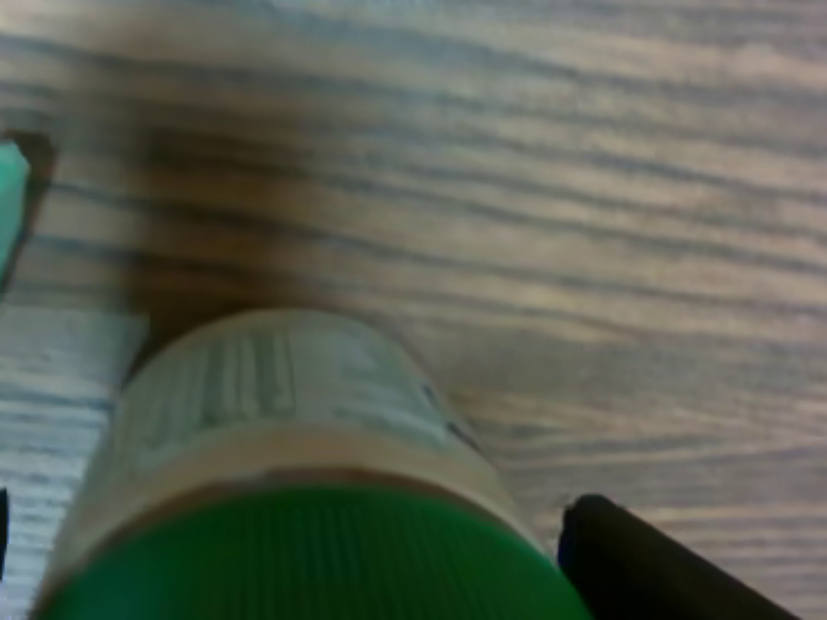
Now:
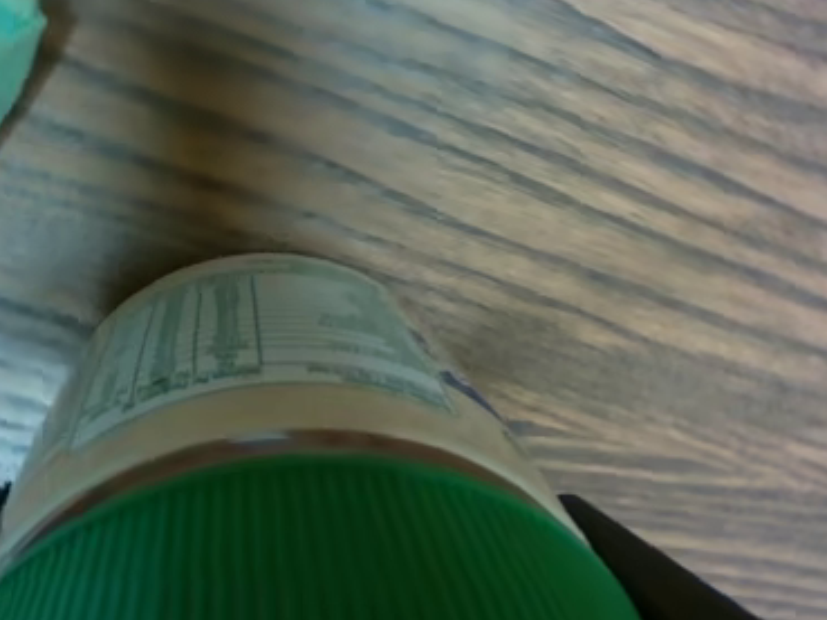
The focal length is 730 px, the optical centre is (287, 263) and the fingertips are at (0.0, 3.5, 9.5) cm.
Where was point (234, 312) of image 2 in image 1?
[222, 373]
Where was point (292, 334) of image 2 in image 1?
[275, 385]
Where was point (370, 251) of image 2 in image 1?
[351, 295]
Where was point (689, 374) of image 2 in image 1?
[681, 355]
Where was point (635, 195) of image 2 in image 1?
[587, 201]
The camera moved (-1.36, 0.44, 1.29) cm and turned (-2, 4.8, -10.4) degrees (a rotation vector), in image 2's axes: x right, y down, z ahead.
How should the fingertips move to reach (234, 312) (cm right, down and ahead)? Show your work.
In image 1: (222, 373)
Lens distortion: small
Without the rotation = (222, 373) rotated by (2, -4.8, 10.4) degrees = (144, 329)
Parallax in x = 144 - 234 = -90 px
Pixels from centre = 144 - 287 = -143 px
Depth = (focal length * move right - pixels from centre * move ahead) / parallax = (730 * (-1.36) - (-143) * 1.29) / (-90) = (-992.8 - (-184.47)) / (-90) = -808.33 / (-90) = 9.0 cm
Right of the camera = (x - centre x) * depth / focal length = (234 - 287) * 9.0 / 730 = -0.7 cm
Down from the camera = (y - centre y) * depth / focal length = (312 - 263) * 9.0 / 730 = 0.6 cm
From the fingertips = (right, down, depth) - fingertips = (-0.7, 0.6, 9.0) - (0.0, 3.5, 9.5) = (-0.7, -2.9, -0.5) cm
Between the fingers? no
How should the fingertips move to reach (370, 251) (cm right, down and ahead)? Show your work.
In image 1: (351, 295)
Lens distortion: small
Without the rotation = (351, 295) rotated by (2, -4.8, 10.4) degrees = (285, 275)
Parallax in x = 285 - 370 = -85 px
Pixels from centre = 285 - 287 = -2 px
Depth = (focal length * move right - pixels from centre * move ahead) / parallax = (730 * (-1.36) - (-2) * 1.29) / (-85) = (-992.8 - (-2.58)) / (-85) = -990.22 / (-85) = 11.6 cm
Right of the camera = (x - centre x) * depth / focal length = (370 - 287) * 11.6 / 730 = 1.3 cm
Down from the camera = (y - centre y) * depth / focal length = (251 - 263) * 11.6 / 730 = -0.2 cm
From the fingertips = (right, down, depth) - fingertips = (1.3, -0.2, 11.6) - (0.0, 3.5, 9.5) = (1.3, -3.7, 2.1) cm
Between the fingers? no
